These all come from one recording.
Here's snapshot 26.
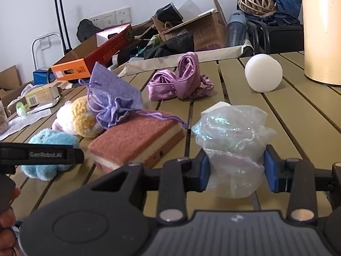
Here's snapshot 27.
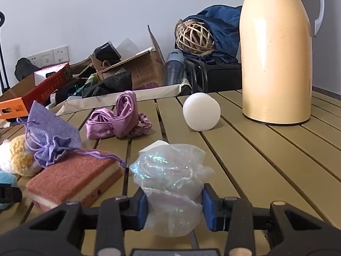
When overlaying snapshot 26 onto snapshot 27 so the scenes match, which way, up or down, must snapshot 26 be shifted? down
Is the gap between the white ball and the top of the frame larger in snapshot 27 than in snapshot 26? yes
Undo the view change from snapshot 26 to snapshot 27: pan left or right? left
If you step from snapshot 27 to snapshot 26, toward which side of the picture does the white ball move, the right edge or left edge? right edge
